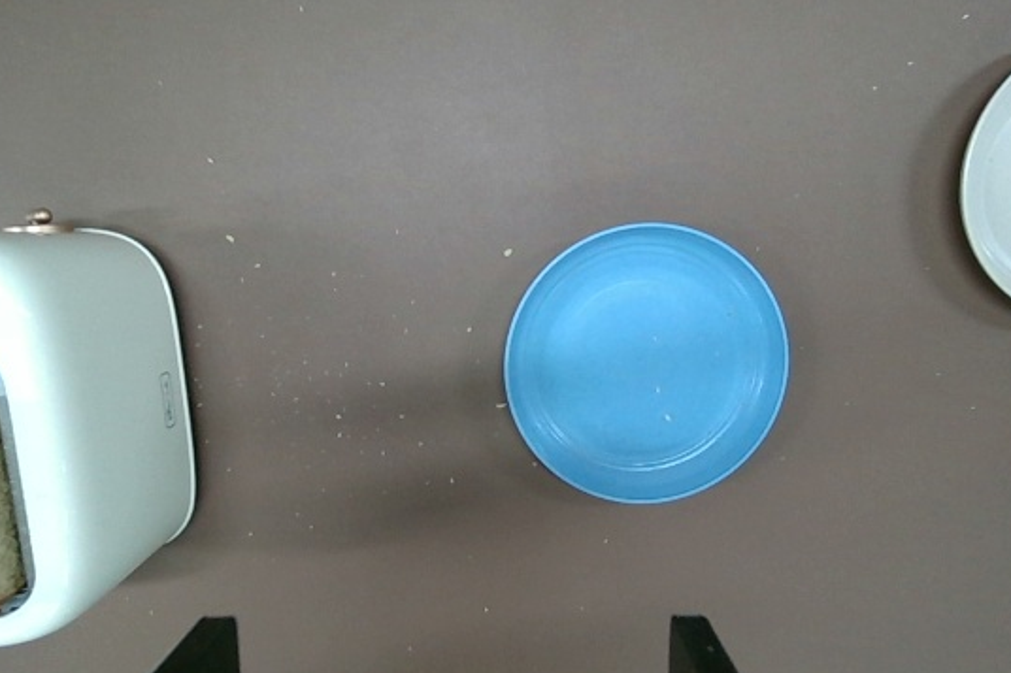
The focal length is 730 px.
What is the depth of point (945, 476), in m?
0.55
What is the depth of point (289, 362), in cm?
53.1
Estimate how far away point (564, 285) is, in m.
0.51
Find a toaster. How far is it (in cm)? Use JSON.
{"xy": [63, 308], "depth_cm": 38.5}
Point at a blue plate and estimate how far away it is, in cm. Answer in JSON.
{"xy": [649, 347], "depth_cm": 52.5}
